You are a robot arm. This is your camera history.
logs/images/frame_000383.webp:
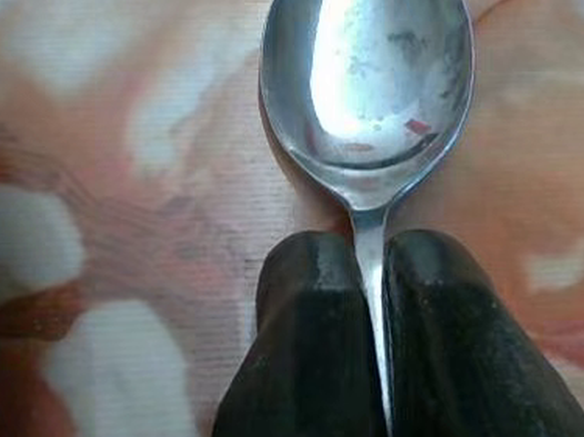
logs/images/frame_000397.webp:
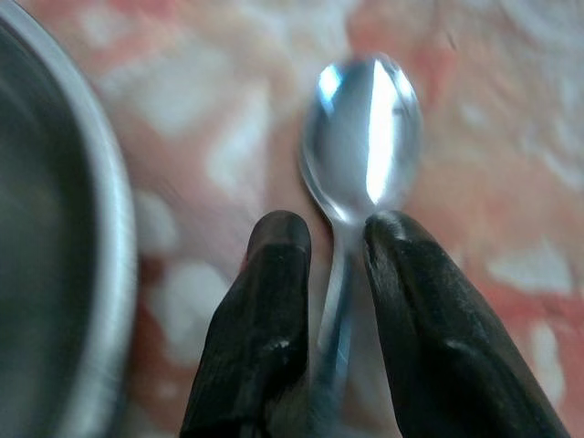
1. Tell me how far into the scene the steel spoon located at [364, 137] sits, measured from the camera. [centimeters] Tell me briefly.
From the lens, the steel spoon located at [364, 137] is about 12.5 centimetres away.
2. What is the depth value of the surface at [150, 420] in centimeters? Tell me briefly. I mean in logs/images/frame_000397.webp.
The distance between the lens and the surface at [150, 420] is 8.3 centimetres.
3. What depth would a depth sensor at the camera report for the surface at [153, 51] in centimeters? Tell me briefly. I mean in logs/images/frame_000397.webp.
The estimated depth of the surface at [153, 51] from the camera is 12.9 centimetres.
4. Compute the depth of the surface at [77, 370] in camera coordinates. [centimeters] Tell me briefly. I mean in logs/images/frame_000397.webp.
The surface at [77, 370] lies at roughly 6.8 centimetres from the camera.
